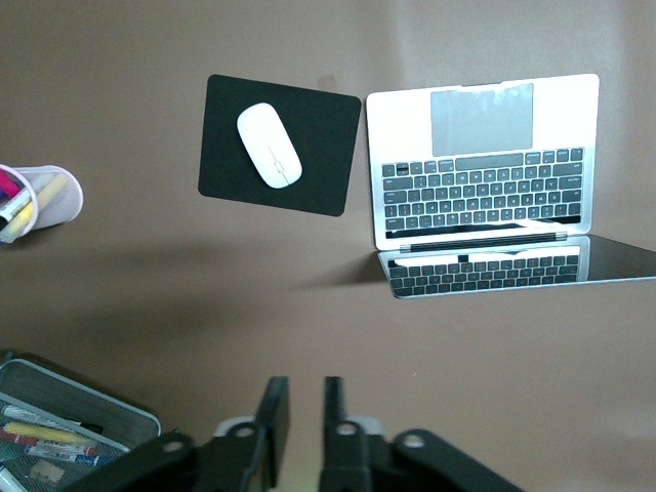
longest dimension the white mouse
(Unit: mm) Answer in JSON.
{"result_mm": 112}
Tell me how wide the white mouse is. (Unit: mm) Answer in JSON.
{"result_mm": 57}
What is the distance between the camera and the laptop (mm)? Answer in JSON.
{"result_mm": 535}
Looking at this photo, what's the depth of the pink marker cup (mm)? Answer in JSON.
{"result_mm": 524}
